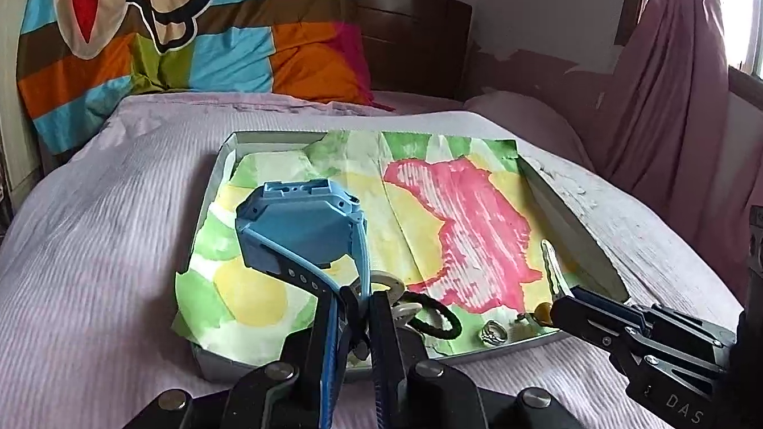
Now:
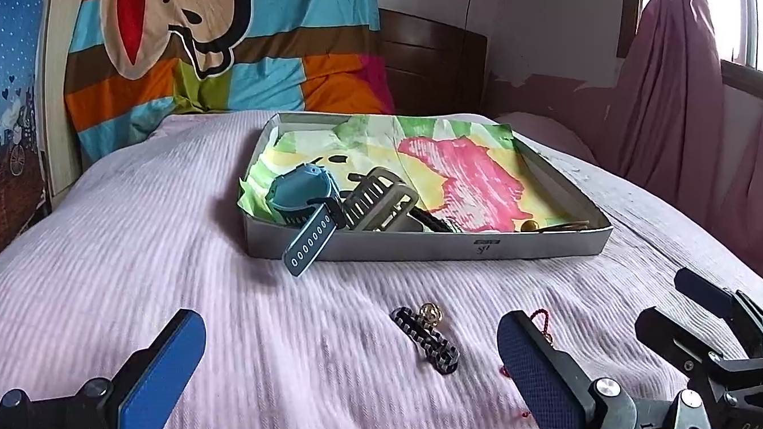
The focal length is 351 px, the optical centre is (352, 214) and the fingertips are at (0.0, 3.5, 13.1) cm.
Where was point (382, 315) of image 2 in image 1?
out of view
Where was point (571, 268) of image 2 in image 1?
[582, 356]
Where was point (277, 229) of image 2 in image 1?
[234, 366]
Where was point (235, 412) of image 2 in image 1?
out of view
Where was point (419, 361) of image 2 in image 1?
out of view
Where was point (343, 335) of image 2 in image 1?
out of view
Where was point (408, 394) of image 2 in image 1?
out of view
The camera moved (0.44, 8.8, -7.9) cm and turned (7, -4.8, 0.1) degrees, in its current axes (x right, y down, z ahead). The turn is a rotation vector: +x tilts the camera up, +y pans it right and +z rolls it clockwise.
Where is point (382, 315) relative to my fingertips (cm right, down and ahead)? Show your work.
Same point in image 1: out of view, so can't triangulate
Depth by eye ~ 20.3 cm
Right of the camera ~ 1.8 cm
Down from the camera ~ 6.1 cm
Offset = (right, down, depth) - fingertips = (1.8, 6.1, 20.3) - (0.0, 3.5, 13.1) = (1.8, 2.6, 7.2) cm
Would closing now pinch that exact spot? no
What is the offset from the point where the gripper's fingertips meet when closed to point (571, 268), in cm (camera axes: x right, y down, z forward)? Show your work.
Same point in image 1: (582, 356)
Lens distortion: too large to triangulate
Depth by eye ~ 26.3 cm
Right of the camera ~ 19.3 cm
Down from the camera ~ 4.8 cm
Offset = (right, down, depth) - fingertips = (19.3, 4.8, 26.3) - (0.0, 3.5, 13.1) = (19.3, 1.3, 13.2) cm
Would closing now pinch that exact spot? no
